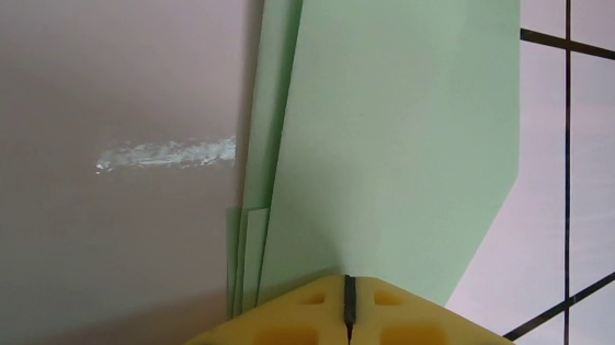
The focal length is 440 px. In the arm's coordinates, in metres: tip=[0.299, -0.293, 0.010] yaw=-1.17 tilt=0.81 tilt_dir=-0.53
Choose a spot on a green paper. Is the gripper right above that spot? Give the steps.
Green paper: at (397, 167)
Where the gripper would land: (337, 293)
Error right in the picture: about 0.018 m
Error up in the picture: about 0.027 m
Picture right, in the arm's axes = (cos(yaw), sin(yaw)) = (cos(-1.17), sin(-1.17)) = (0.390, -0.921)
Picture up, in the arm's axes = (-sin(yaw), cos(yaw)) = (0.921, 0.390)
Move = error right * picture right + error up * picture up = 0.018 * (0.390, -0.921) + 0.027 * (0.921, 0.390) = (0.032, -0.006) m
Goal = tip + move = (0.299, -0.293) + (0.032, -0.006) = (0.331, -0.299) m
Length of the move = sqrt(0.032^2 + (-0.006)^2) = 0.033 m
Lined up (within 0.02 m)? 0.033 >= 0.02, so no
